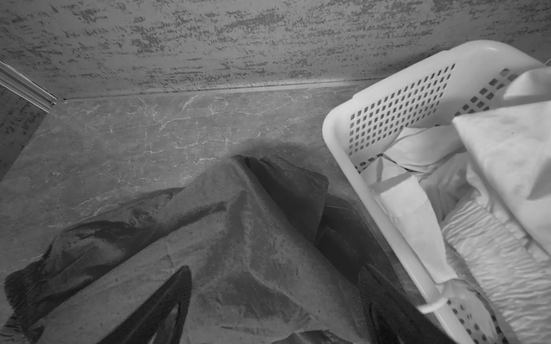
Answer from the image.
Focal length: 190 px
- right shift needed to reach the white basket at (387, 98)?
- yes
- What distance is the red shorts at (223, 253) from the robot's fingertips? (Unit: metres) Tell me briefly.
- About 0.166 meters.
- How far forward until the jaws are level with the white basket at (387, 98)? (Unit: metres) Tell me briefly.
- 0.211 meters.
